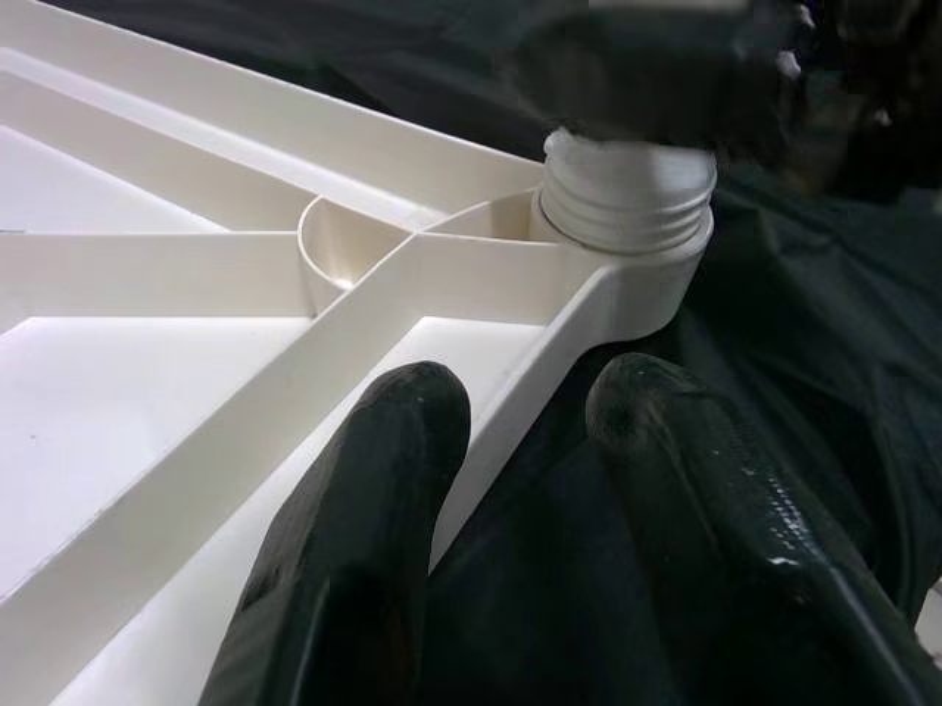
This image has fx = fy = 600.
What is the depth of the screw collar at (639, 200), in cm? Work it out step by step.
Real size ≈ 4.3 cm
Opposite edges: (541, 184), (706, 211)
Size in pixels = √((706 − 541)² + (211 − 184)²) = 167 px
Distance = focal length × real size ÷ size in pixels = 600 × 4.3 ÷ 167 = 15.4 cm
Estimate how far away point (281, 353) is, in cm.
14.2
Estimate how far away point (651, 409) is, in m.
0.076
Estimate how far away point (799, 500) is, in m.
0.060
